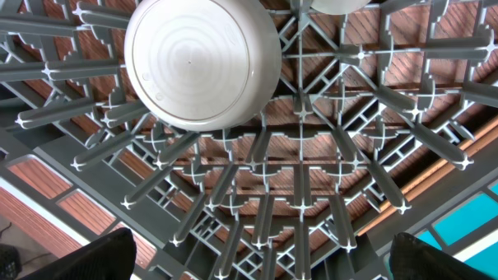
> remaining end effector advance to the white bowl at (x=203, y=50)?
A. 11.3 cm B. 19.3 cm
A
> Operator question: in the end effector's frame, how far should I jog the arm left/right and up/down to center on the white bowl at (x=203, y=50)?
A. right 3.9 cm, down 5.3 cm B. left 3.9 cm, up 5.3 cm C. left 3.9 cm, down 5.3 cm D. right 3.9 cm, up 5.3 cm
B
